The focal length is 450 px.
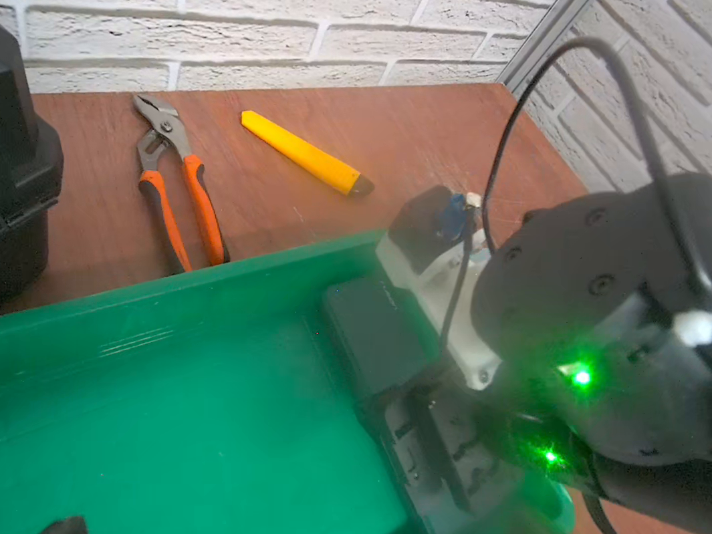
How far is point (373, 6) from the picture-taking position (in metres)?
0.54

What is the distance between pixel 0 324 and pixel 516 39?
775mm

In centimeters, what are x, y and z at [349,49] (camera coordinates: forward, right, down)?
(57.1, -1.2, -25.5)

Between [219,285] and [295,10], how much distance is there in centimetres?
32.5

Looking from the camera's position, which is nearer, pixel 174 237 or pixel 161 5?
pixel 174 237

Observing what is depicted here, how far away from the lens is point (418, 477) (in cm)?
31.9

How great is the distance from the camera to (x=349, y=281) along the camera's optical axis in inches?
15.40

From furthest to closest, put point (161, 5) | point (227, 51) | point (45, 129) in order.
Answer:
point (227, 51) → point (161, 5) → point (45, 129)

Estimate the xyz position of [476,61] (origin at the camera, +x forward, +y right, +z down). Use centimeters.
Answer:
(73.9, 18.3, -30.1)

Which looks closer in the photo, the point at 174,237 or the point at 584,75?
the point at 174,237

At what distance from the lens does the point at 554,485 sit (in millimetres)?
331

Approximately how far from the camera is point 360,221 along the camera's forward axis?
0.47 m

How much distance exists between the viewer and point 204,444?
0.955ft

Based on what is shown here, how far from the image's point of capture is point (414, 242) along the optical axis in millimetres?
267

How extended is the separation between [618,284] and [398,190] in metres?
0.39

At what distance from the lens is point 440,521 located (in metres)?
0.32

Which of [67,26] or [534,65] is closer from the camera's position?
[67,26]

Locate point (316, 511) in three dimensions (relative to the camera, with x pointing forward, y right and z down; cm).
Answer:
(30.3, -2.8, 15.7)

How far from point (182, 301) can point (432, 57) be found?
21.16 inches

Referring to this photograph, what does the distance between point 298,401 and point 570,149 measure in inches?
25.60

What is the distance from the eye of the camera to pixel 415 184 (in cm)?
55.2

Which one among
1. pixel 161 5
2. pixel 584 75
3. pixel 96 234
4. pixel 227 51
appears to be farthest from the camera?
pixel 584 75

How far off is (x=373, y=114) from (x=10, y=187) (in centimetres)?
45.3
